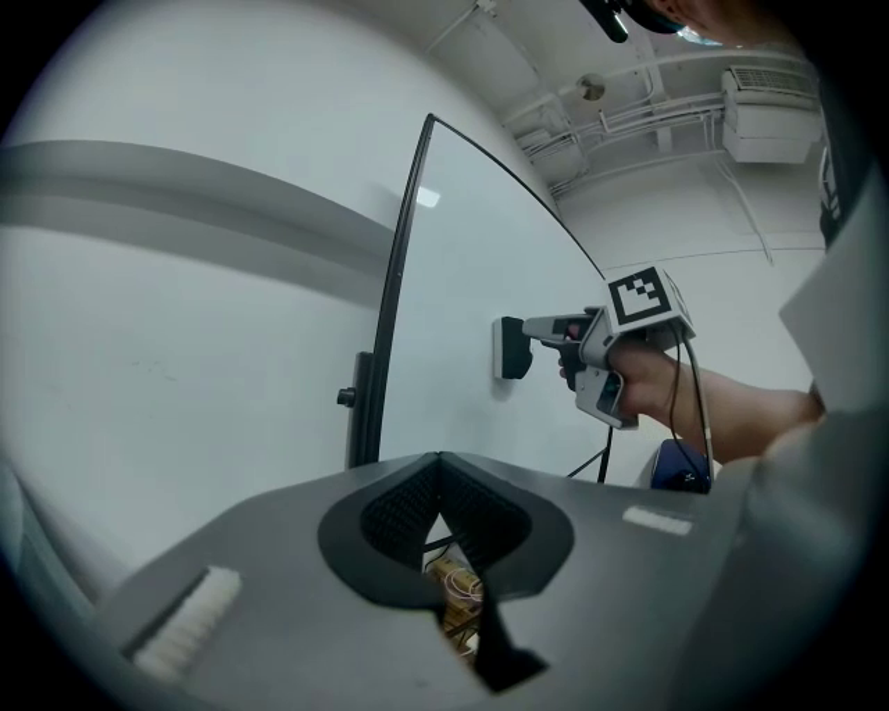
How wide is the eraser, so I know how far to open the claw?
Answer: 7.0 centimeters
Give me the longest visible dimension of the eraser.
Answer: 11.4 centimeters
